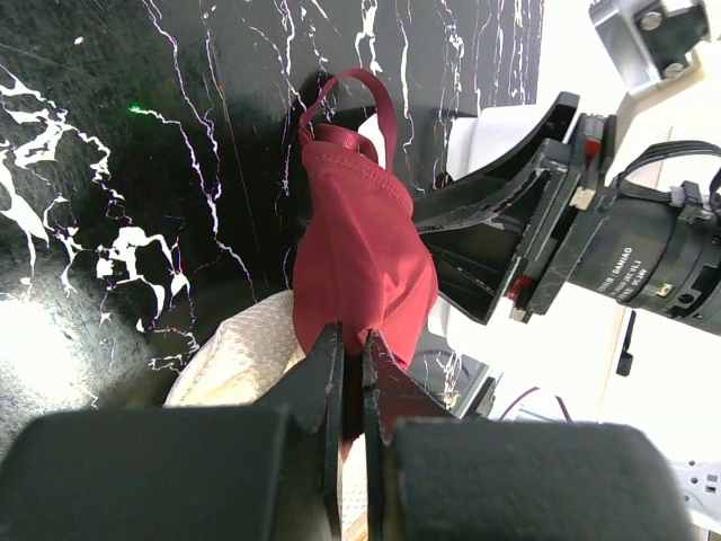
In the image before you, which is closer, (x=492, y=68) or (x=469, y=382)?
(x=492, y=68)

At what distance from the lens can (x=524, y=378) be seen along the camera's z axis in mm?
390

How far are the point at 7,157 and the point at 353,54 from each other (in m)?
0.19

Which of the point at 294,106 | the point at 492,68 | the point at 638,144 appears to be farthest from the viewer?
the point at 492,68

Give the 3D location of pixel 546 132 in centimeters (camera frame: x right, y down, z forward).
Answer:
(9.4, -7.2, 22.1)

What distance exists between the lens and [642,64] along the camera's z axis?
156mm

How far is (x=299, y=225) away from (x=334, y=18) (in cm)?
11.7

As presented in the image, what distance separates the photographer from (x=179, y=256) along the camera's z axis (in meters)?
0.20

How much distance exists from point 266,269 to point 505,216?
127 millimetres

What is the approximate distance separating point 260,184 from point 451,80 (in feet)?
0.75

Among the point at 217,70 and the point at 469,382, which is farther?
the point at 469,382

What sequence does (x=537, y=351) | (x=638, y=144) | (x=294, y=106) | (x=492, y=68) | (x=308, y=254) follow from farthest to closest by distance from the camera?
(x=492, y=68), (x=537, y=351), (x=294, y=106), (x=638, y=144), (x=308, y=254)

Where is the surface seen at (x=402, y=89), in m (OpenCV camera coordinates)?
(0.029, -0.133, 0.315)

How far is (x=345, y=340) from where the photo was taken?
0.13m

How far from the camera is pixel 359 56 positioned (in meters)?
0.27

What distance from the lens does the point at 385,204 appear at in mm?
152

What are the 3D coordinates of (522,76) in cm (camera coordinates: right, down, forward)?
(19.1, -23.8, 52.2)

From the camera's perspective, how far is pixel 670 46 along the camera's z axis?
0.492 feet

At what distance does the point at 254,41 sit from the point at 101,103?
0.08 meters

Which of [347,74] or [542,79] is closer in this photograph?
[347,74]

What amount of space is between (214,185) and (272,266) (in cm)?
5.9

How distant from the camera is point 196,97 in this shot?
0.18 metres

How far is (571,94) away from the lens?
21.9 centimetres
